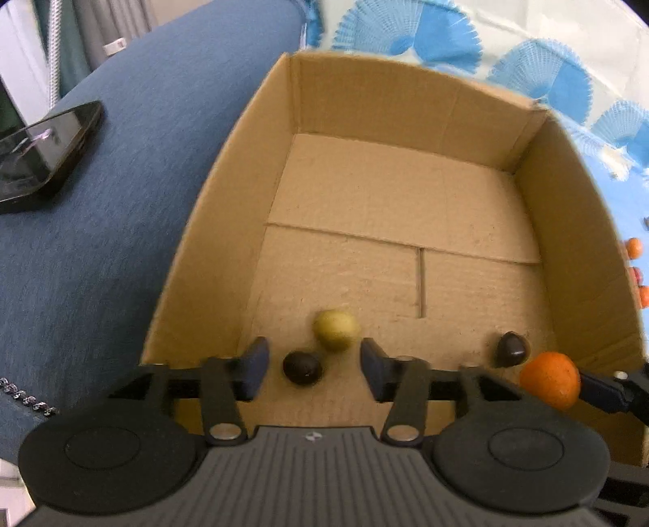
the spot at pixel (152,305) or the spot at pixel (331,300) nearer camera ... spot at pixel (152,305)
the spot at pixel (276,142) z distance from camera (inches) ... 10
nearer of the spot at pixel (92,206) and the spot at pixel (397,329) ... spot at pixel (92,206)
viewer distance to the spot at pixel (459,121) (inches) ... 10
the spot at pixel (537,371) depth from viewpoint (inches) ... 5
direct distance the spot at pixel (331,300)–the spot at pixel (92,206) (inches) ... 7
